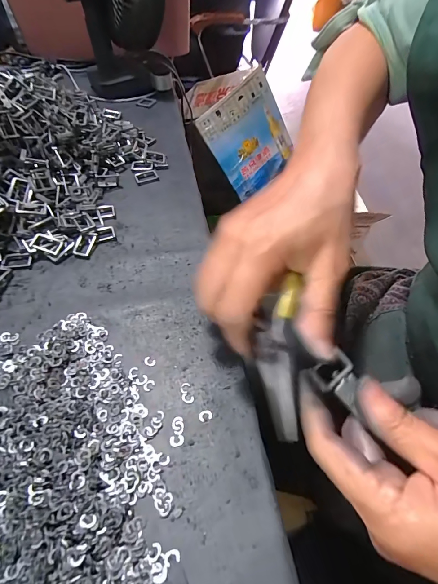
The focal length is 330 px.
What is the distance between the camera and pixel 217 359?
24.2 centimetres

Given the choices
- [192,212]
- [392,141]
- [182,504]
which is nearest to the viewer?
[182,504]

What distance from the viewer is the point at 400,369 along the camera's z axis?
0.292 metres

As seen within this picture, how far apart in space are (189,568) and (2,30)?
1016 mm

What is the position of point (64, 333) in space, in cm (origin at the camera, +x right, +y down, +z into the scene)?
(-11.6, 3.0, 24.7)

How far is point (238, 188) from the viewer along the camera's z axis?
0.772 meters

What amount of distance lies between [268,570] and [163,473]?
7.0 centimetres

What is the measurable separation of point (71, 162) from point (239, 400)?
301mm

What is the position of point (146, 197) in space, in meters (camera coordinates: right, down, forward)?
(-0.081, -0.105, 0.355)

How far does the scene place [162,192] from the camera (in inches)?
14.16

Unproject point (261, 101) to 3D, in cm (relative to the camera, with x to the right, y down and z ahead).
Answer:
(9.3, -43.3, 71.9)

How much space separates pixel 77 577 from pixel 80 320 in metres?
0.151

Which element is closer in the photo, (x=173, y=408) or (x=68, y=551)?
(x=68, y=551)

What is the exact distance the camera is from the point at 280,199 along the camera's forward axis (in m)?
0.197

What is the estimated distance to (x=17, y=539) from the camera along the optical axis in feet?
0.577

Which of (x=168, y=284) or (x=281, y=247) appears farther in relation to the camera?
(x=168, y=284)

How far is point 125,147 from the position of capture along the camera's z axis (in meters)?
0.382

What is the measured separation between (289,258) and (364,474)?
113 millimetres

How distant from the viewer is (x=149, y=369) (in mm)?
237

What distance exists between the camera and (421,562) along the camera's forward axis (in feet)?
0.497

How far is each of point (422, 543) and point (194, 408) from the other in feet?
0.422

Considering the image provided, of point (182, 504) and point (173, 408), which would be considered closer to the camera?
point (182, 504)

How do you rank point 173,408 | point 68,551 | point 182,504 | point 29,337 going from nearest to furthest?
point 68,551
point 182,504
point 173,408
point 29,337
